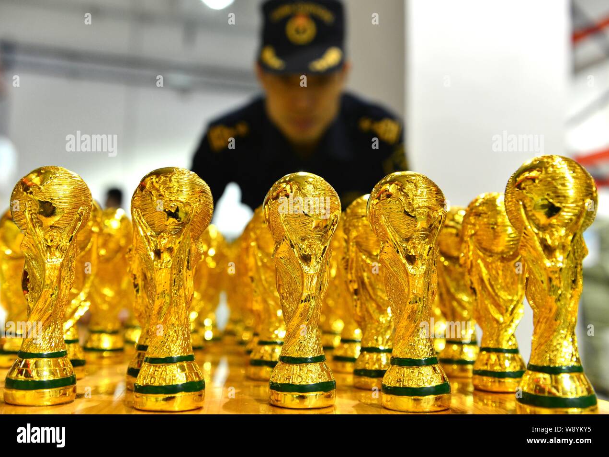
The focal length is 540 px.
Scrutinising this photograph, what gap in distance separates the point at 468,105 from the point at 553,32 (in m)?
0.29

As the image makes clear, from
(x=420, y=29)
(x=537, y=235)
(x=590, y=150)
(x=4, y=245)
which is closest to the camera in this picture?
(x=537, y=235)

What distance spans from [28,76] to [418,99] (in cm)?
134

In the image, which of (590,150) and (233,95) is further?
(590,150)

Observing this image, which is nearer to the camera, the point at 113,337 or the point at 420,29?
the point at 113,337

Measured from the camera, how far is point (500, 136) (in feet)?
4.68

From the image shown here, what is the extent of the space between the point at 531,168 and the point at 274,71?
42.4 inches

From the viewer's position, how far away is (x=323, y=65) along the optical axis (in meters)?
1.47

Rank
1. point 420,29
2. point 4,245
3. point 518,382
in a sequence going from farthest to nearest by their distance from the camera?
point 420,29 > point 4,245 > point 518,382

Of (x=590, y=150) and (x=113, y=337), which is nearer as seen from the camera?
(x=113, y=337)

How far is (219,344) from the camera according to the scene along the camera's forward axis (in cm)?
109

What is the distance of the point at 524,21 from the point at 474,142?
0.34 m

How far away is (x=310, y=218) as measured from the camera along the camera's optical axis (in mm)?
569

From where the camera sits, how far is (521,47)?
145 cm

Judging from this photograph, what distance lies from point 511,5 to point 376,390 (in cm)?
119

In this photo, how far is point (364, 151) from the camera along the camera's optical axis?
4.89ft

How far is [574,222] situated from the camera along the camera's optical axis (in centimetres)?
54

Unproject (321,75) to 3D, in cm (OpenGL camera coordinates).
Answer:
(5, 42, -149)

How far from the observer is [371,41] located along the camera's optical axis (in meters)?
1.51

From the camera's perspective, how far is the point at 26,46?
1.87m

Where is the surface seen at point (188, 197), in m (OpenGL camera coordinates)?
(-0.12, 0.03, -0.57)

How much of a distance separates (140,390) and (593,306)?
154 cm

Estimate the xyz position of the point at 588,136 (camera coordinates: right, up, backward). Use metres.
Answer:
(1.00, 0.33, -1.92)
